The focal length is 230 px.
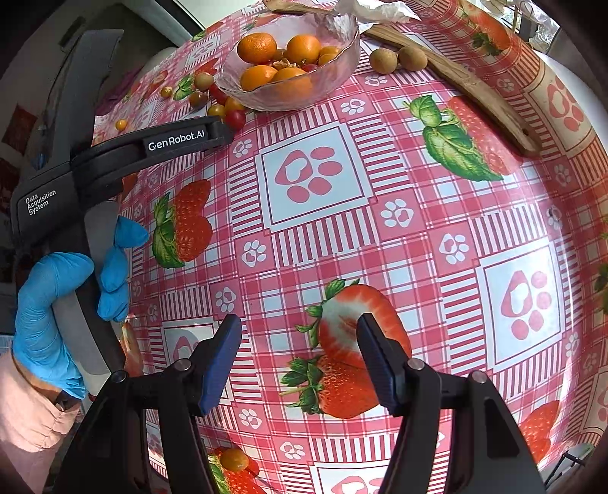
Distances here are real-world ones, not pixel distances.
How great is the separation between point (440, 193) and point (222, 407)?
0.726 feet

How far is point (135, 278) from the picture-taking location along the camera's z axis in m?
0.213

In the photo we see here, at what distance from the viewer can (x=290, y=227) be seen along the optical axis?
0.153 m

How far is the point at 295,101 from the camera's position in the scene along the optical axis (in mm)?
142

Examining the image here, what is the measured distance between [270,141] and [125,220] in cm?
12.4

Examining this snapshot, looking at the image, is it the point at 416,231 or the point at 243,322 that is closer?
the point at 416,231

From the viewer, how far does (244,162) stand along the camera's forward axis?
0.175 meters

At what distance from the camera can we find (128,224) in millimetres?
114

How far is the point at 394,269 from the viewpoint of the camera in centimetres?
12.6

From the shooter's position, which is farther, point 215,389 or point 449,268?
point 449,268

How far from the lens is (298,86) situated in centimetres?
12.2

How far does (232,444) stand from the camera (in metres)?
0.147

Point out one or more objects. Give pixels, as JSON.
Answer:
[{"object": "small yellow tomato", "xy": [235, 459]}]

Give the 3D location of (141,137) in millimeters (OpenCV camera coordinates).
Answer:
(-71, -55, 78)

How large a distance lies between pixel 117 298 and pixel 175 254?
8.3cm

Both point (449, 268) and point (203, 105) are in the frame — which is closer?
point (449, 268)

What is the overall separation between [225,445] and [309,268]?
0.171m

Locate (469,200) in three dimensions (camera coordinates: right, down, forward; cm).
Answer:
(10.7, -3.7, 11.3)
